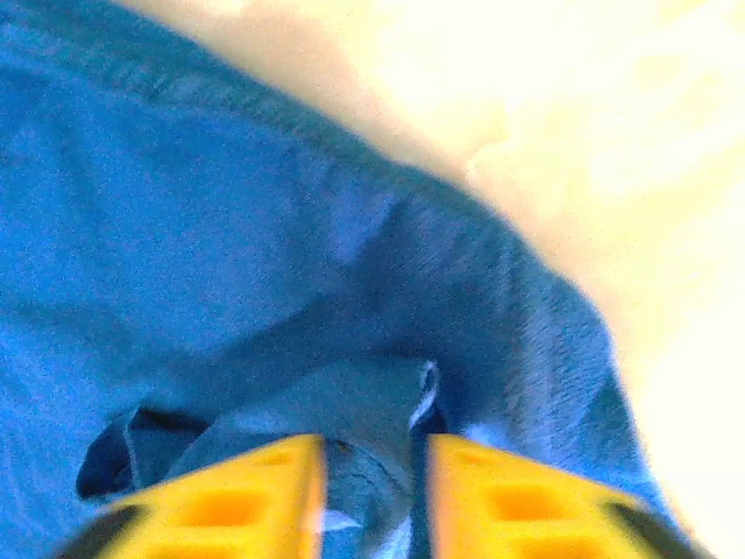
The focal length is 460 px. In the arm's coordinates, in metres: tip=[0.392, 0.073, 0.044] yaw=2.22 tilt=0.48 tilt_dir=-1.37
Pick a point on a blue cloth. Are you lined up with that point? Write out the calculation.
Blue cloth: at (228, 282)
Going straight down, the gripper lands at: (399, 425)
Offset right in the image ≈ -0.058 m
Offset up in the image ≈ 0.025 m
Image right, in the arm's axes = (cos(yaw), sin(yaw)) = (cos(2.22), sin(2.22)) = (-0.605, 0.797)
Image up, in the arm's axes = (-sin(yaw), cos(yaw)) = (-0.797, -0.605)
Move = offset right * image right + offset up * image up = -0.058 * (-0.605, 0.797) + 0.025 * (-0.797, -0.605) = (0.015, -0.061) m
Target = tip + move = (0.392, 0.073) + (0.015, -0.061) = (0.407, 0.012) m
Distance to move = sqrt(0.015^2 + (-0.061)^2) = 0.063 m
Lined up (within 0.02 m)? 0.063 >= 0.02, so no
